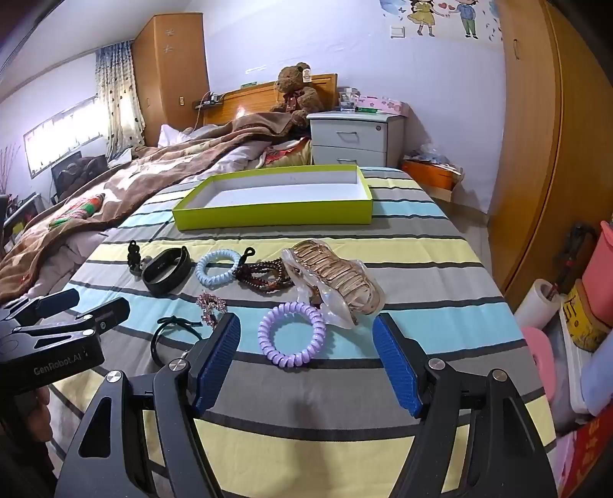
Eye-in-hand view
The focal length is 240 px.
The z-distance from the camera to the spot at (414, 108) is 1086 millimetres.
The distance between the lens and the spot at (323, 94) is 1237 millimetres.
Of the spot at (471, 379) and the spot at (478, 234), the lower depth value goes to the spot at (471, 379).
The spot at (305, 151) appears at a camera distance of 1128 millimetres.
